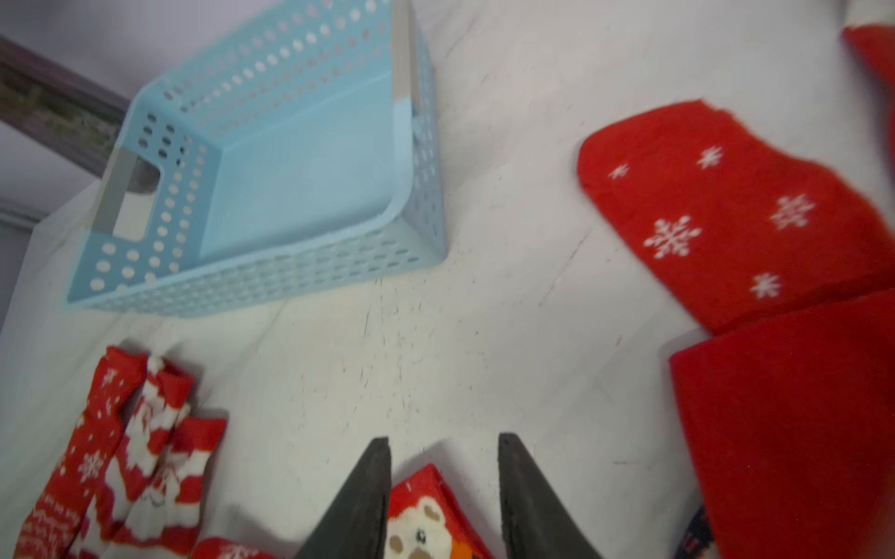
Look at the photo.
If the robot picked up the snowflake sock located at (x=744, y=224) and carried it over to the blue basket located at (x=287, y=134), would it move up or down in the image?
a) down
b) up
b
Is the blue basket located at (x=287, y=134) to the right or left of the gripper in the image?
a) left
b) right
a
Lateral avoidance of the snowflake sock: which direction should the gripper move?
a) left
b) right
a
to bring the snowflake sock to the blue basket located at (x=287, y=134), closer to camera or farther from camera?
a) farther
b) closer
a
